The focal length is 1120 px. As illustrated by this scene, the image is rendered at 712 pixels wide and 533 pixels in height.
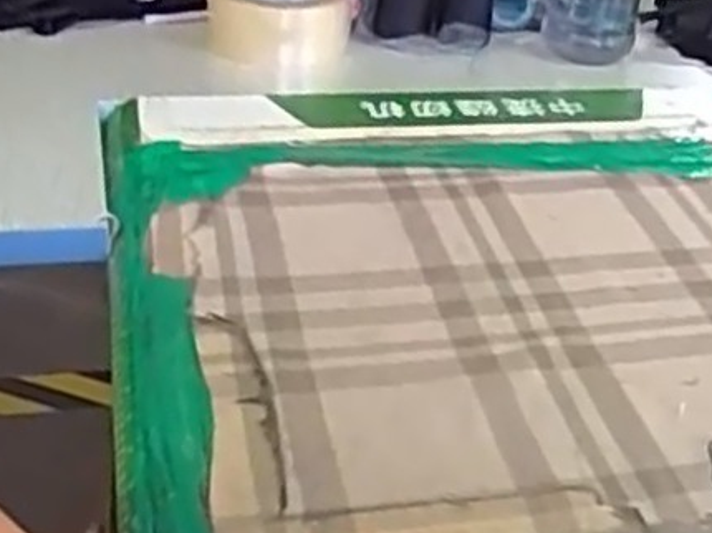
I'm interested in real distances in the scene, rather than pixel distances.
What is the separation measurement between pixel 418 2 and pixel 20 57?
14.24 inches

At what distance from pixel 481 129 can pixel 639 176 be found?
139 mm

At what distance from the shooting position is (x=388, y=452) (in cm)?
54.7

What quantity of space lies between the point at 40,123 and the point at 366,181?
370mm

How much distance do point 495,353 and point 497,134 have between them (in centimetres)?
31.4

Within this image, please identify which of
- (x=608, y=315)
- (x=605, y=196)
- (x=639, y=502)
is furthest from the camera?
(x=605, y=196)

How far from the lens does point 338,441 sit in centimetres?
55.4

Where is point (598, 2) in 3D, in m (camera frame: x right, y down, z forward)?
(0.239, -0.258, 1.107)

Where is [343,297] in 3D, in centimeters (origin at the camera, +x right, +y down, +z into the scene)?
(-0.7, 1.9, 66.9)

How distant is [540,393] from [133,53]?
0.621 meters

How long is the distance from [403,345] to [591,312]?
125 millimetres

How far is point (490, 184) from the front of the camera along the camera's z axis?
0.816 metres

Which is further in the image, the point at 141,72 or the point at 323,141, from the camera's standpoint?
the point at 141,72

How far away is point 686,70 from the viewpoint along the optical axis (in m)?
1.061

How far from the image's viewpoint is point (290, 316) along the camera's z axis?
2.122ft

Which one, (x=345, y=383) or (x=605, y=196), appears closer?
(x=345, y=383)

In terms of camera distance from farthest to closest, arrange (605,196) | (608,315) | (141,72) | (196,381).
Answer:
(141,72), (605,196), (608,315), (196,381)

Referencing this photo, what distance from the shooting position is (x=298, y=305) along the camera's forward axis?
656 millimetres

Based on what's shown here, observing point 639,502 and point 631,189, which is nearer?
point 639,502

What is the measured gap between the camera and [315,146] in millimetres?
848

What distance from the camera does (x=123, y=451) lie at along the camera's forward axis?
0.564 meters

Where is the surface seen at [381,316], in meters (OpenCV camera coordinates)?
(0.015, 0.030, 0.653)

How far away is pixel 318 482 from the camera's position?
52.4 centimetres
